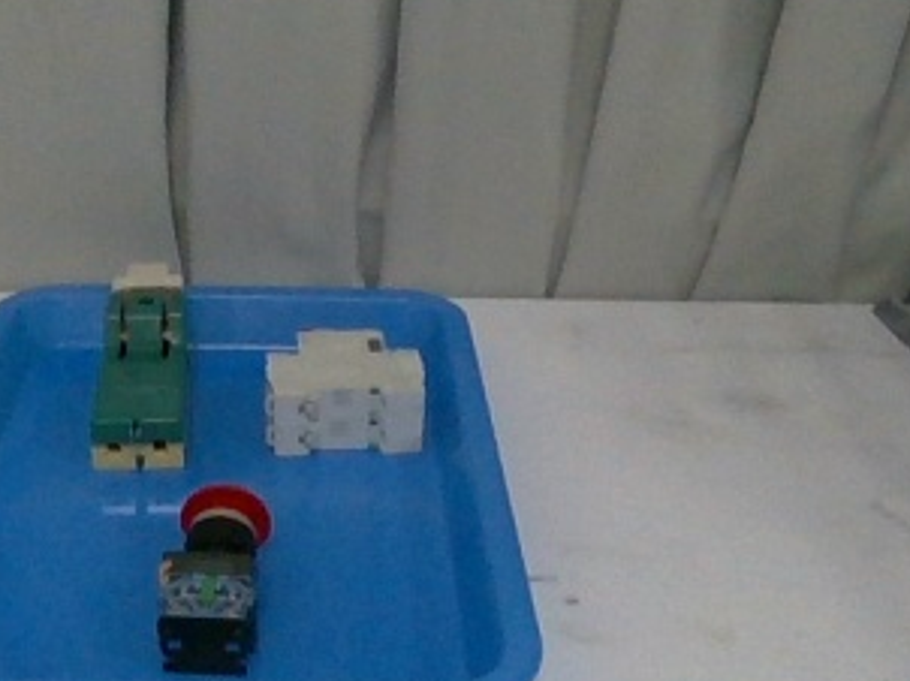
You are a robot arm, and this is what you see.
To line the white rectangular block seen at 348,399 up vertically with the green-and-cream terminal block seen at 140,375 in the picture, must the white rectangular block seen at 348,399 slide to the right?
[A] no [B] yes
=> [A] no
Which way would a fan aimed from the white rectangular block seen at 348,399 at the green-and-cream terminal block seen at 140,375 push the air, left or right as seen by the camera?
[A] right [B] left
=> [B] left
